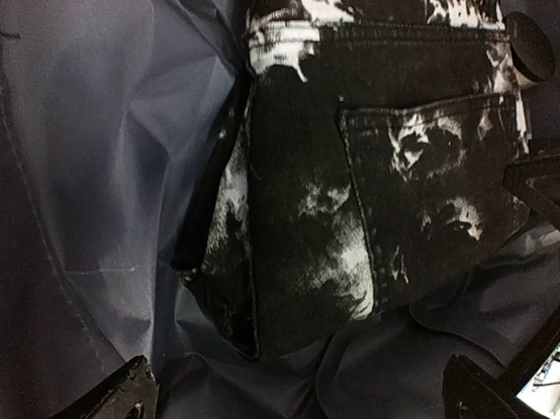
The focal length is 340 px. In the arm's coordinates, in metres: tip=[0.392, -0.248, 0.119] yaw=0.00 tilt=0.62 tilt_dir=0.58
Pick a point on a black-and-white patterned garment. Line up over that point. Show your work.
Black-and-white patterned garment: pixel (362, 197)
Going straight down, the gripper lands at: (227, 305)
Gap right in the picture ≈ 0.062 m
Gap up in the picture ≈ 0.048 m
Picture right, in the arm's axes = (cos(yaw), sin(yaw)) = (cos(0.00), sin(0.00)) = (1.000, 0.000)
Picture up, in the arm's axes = (-sin(yaw), cos(yaw)) = (0.000, 1.000)
Move = gap right × picture right + gap up × picture up = 0.062 × (1.000, 0.000) + 0.048 × (0.000, 1.000) = (0.062, 0.048) m
Target = tip + move = (0.392, -0.248) + (0.062, 0.048) = (0.454, -0.200) m
Distance to move = √(0.062² + 0.048²) = 0.078 m
Lined up before moving (within 0.02 m)? 0.078 ≥ 0.02, so no
